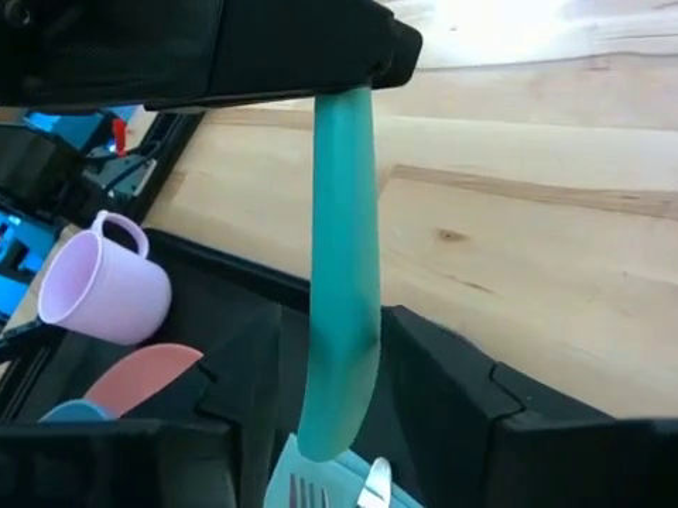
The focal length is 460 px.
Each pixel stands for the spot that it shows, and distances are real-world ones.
What's the as-the-crow-flies distance from the point at (178, 59) to the point at (233, 170)? Round it. 40 cm
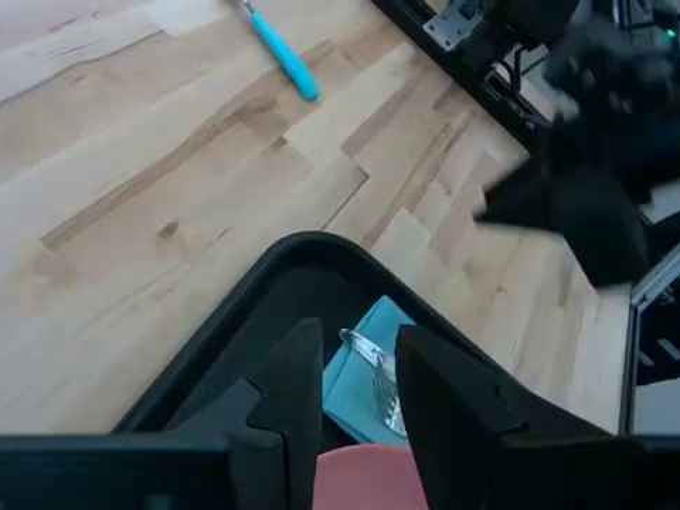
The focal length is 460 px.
What's the as-the-crow-flies distance from the point at (366, 63) to the point at (98, 63)? Round it. 31 cm
